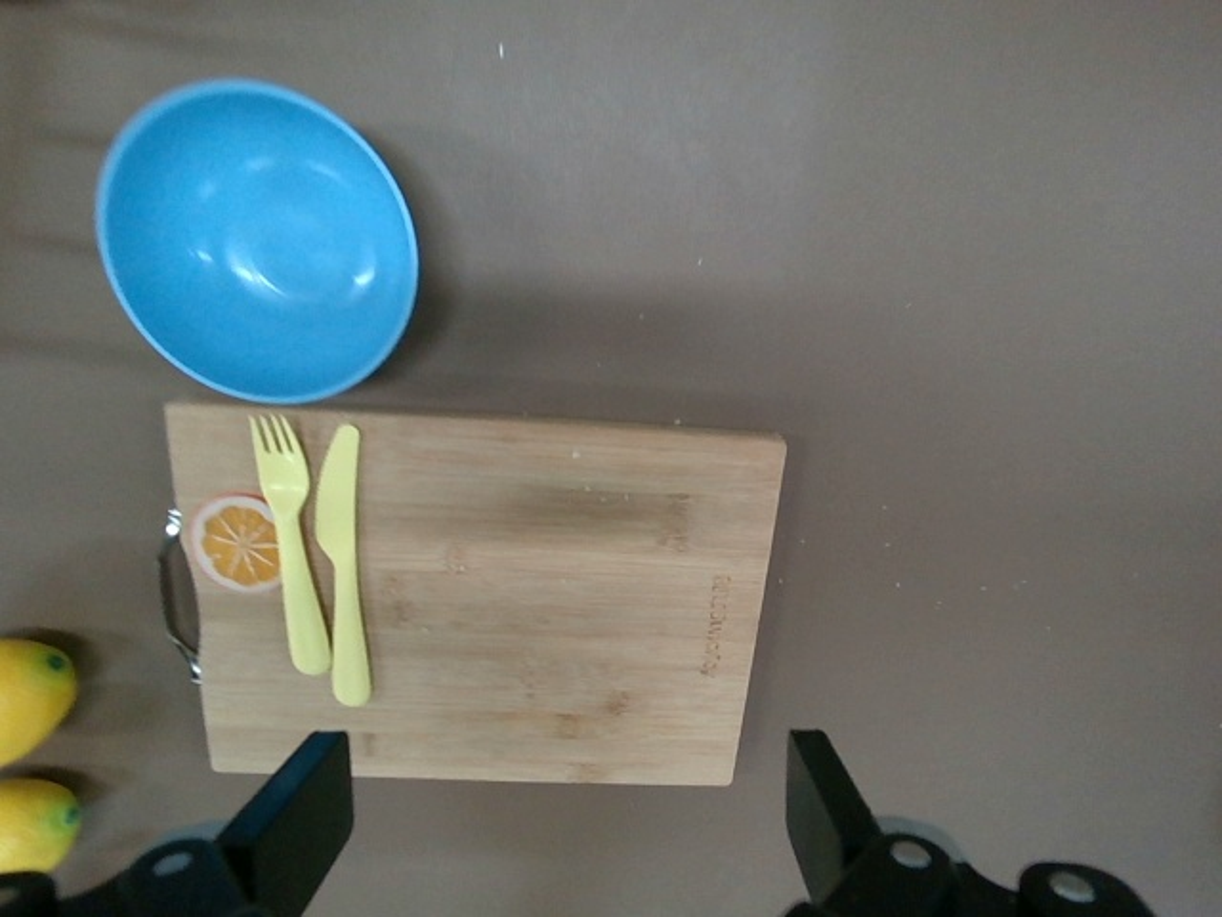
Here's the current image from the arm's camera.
(1) Check whether the width of the orange at (235, 549) is under 1 in.
a) Yes b) No
Solution: b
(2) distance from camera to the orange at (235, 549)?
a) 15.9 in b) 10.5 in
Solution: a
